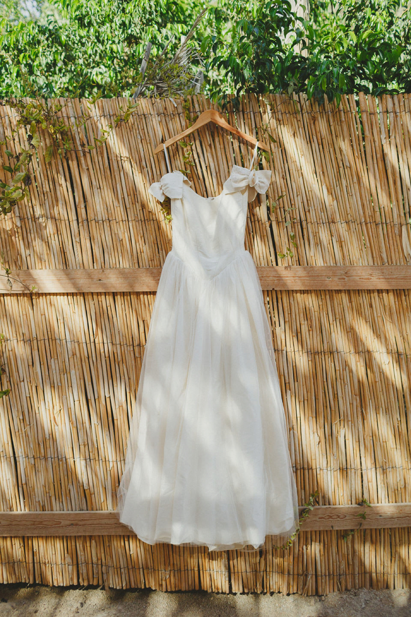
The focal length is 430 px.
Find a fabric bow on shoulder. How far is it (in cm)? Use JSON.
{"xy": [248, 181], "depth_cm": 165.9}
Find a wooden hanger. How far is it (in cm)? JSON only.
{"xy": [204, 120], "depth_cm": 169.9}
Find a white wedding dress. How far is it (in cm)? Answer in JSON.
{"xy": [210, 388], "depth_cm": 155.9}
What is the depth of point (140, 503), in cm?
157.7
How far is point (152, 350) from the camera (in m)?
1.644
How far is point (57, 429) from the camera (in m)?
1.822
